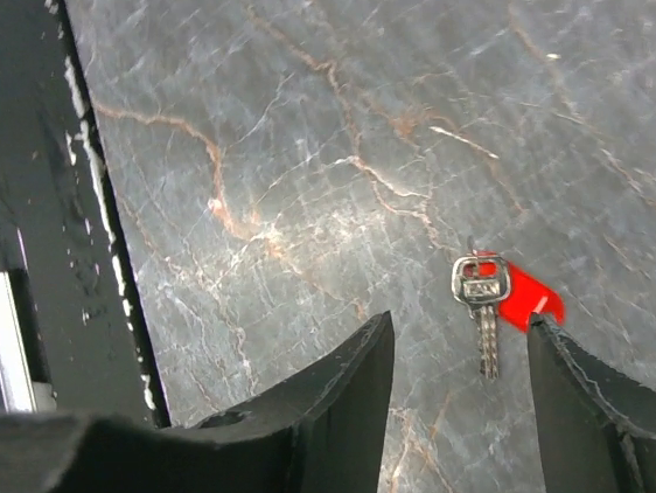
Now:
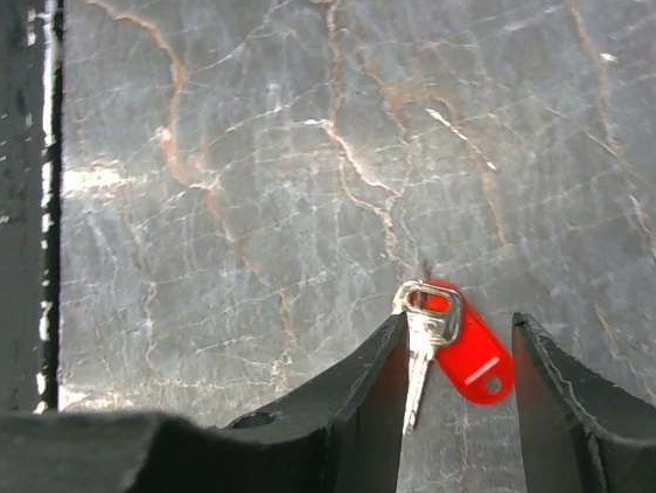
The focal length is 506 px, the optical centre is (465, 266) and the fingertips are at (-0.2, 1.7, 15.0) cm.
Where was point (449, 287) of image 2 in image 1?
[492, 254]
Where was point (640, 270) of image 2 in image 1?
[627, 200]
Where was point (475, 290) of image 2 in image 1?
[511, 251]
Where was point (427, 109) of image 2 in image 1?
[431, 127]
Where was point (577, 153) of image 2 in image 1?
[554, 129]
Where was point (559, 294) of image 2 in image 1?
[575, 236]
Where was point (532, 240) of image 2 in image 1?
[542, 201]
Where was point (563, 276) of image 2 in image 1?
[573, 221]
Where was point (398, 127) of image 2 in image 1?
[412, 147]
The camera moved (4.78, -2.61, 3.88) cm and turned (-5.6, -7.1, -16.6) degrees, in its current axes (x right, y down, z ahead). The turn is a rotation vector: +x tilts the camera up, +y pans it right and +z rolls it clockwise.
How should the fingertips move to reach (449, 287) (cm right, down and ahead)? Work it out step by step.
In image 1: (492, 254)
Lens distortion: small
With the camera's turn undone = (492, 254) rotated by (5.6, 7.1, 16.6) degrees = (565, 222)
Disparity in x = 565 − 449 = 116 px
Pixels from centre = 565 − 465 = 100 px
Depth = (focal length × move right − pixels from centre × move ahead) / disparity = (506 × 4.78 − 100 × 3.88) / 116 = (2418.68 − 388) / 116 = 2030.68 / 116 = 17.5 cm
Right of the camera = (x − centre x) × depth / focal length = (449 − 465) × 17.5 / 506 = -0.6 cm
Down from the camera = (y − centre y) × depth / focal length = (287 − 266) × 17.5 / 506 = 0.7 cm
From the fingertips = (right, down, depth) − fingertips = (-0.6, 0.7, 17.5) − (-0.2, 1.7, 15.0) = (-0.4, -1.0, 2.5) cm
Would the fingertips close on that exact spot? no
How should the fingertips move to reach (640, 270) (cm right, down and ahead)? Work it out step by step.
In image 1: (627, 200)
Lens distortion: small
With the camera's turn undone = (627, 200) rotated by (5.6, 7.1, 16.6) degrees = (722, 207)
Disparity in x = 722 − 640 = 82 px
Pixels from centre = 722 − 465 = 257 px
Depth = (focal length × move right − pixels from centre × move ahead) / disparity = (506 × 4.78 − 257 × 3.88) / 82 = (2418.68 − 997.16) / 82 = 1421.52 / 82 = 17.3 cm
Right of the camera = (x − centre x) × depth / focal length = (640 − 465) × 17.3 / 506 = 6.0 cm
Down from the camera = (y − centre y) × depth / focal length = (270 − 266) × 17.3 / 506 = 0.1 cm
From the fingertips = (right, down, depth) − fingertips = (6.0, 0.1, 17.3) − (-0.2, 1.7, 15.0) = (6.2, -1.6, 2.3) cm
Would the fingertips close on that exact spot? no
